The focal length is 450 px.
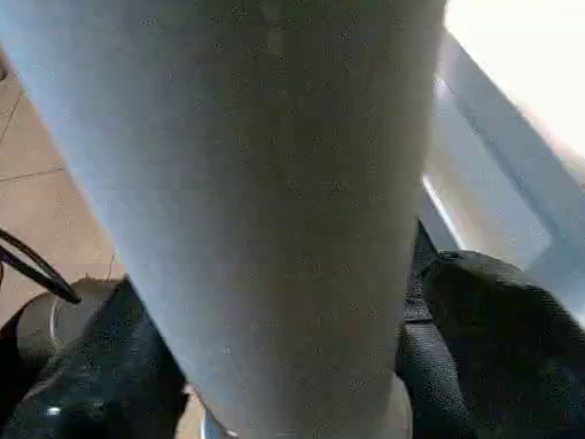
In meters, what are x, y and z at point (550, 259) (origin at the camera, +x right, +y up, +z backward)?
(0.098, -0.015, -0.177)

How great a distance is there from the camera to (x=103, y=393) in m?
0.06

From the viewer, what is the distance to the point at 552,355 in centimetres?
6.7

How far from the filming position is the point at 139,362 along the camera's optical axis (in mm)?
67

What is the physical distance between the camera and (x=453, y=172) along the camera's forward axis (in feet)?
0.68

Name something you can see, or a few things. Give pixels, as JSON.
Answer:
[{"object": "leg", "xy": [262, 182]}]

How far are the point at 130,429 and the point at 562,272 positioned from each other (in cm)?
16.7

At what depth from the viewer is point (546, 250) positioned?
7.04 inches

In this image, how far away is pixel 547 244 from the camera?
0.588ft

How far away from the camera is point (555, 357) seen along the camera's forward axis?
6.6cm

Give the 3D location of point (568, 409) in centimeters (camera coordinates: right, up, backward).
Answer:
(3.7, -2.6, -6.2)

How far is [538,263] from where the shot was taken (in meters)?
0.18
